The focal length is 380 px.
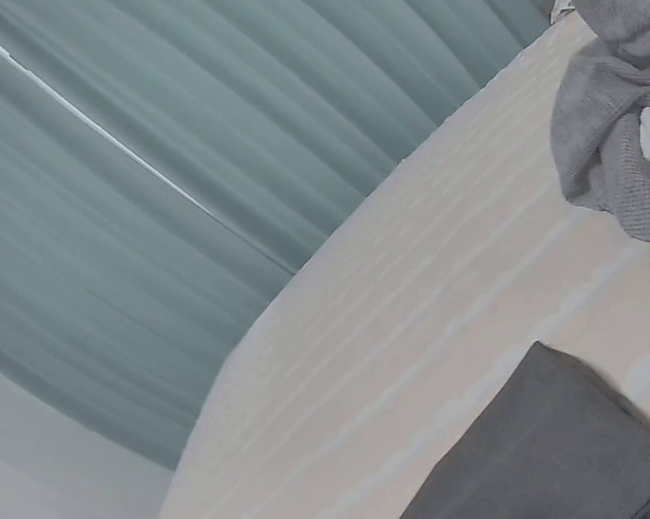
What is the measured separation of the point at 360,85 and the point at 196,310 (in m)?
1.11

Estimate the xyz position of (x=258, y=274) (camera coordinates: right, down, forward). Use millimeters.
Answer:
(-267, 56, 1603)

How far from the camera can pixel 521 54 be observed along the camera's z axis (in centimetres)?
87.0

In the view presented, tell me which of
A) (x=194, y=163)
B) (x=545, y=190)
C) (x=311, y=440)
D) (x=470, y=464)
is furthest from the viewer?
(x=194, y=163)

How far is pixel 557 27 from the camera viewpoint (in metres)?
0.79

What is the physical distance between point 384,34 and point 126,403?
208.3 centimetres

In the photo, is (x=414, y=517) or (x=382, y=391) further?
(x=382, y=391)

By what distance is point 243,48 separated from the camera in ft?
4.22

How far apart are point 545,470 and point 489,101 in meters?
0.80

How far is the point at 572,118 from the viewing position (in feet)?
0.78

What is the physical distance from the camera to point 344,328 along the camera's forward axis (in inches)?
19.76

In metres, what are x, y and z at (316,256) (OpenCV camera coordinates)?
(-0.024, -0.008, 1.134)

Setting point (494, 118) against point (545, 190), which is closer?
point (545, 190)

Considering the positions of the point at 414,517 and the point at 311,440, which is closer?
the point at 414,517

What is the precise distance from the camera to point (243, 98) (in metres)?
1.35

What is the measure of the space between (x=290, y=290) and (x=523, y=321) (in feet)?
3.16

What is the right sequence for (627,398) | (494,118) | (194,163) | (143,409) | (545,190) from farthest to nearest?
1. (143,409)
2. (194,163)
3. (494,118)
4. (545,190)
5. (627,398)

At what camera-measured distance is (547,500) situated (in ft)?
0.37

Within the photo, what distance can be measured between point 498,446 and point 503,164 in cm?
37.9

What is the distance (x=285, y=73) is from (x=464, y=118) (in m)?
0.72

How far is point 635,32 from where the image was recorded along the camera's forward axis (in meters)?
0.17

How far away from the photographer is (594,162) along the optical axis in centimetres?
22.6

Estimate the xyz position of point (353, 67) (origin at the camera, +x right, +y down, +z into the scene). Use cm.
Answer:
(6.4, -63.6, 126.9)
